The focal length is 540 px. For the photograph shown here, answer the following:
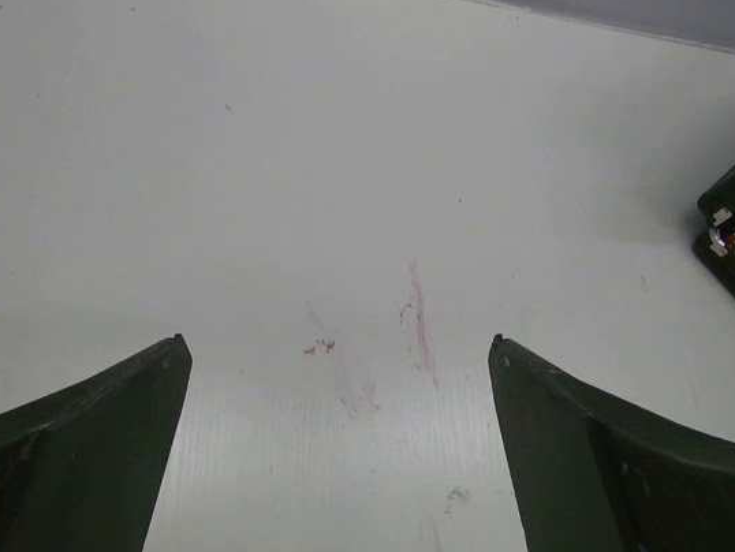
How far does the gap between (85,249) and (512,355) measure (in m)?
0.369

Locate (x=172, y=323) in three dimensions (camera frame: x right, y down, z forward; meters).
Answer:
(-0.145, 0.035, 0.394)

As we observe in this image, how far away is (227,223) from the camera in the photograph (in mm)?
437

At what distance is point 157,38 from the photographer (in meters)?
0.493

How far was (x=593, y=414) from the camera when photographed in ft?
0.296

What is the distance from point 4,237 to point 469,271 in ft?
1.213

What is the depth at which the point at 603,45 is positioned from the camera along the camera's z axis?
654 millimetres

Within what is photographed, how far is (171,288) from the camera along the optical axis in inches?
15.90

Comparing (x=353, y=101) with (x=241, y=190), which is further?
(x=353, y=101)

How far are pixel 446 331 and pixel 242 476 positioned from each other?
7.73 inches

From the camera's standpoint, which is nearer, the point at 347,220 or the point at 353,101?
the point at 347,220

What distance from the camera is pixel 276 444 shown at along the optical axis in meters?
0.378

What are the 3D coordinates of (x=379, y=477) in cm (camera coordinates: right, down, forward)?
(0.8, 14.7, 38.7)

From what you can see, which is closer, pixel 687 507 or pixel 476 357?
pixel 687 507

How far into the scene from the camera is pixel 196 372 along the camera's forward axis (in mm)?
384

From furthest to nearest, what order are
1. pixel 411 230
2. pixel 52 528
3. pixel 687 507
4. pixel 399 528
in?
pixel 411 230 → pixel 399 528 → pixel 52 528 → pixel 687 507

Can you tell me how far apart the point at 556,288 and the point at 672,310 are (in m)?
0.126

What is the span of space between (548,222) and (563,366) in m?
0.144

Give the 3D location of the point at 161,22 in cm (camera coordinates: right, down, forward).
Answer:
(-19.4, -23.9, 50.2)

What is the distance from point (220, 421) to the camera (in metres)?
0.375

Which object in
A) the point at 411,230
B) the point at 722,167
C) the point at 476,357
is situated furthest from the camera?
the point at 722,167

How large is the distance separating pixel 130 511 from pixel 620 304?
48.9 cm

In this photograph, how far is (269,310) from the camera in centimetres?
41.7
